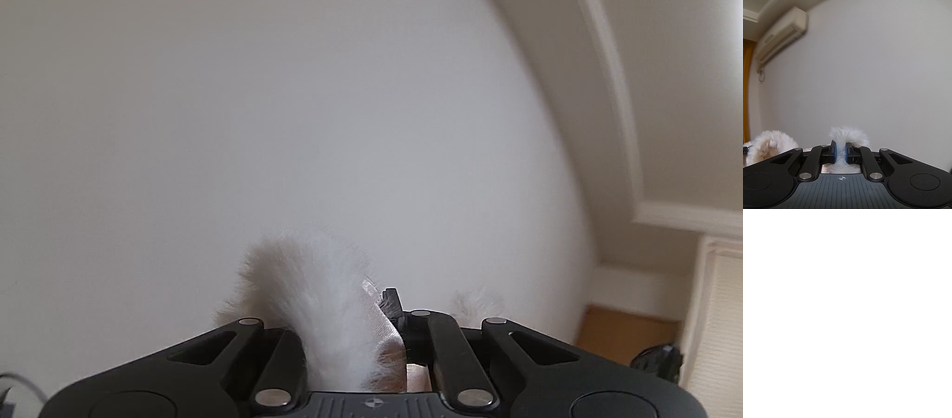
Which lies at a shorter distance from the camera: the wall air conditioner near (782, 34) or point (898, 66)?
point (898, 66)

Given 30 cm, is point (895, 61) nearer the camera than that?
no

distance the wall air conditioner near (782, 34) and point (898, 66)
about 104.7 cm

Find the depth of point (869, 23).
about 65.8 cm

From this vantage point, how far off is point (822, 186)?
about 4.9 cm

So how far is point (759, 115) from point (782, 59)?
about 80.1 cm

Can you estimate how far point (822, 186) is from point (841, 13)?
about 104.6 cm

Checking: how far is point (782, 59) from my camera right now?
about 104.9 cm

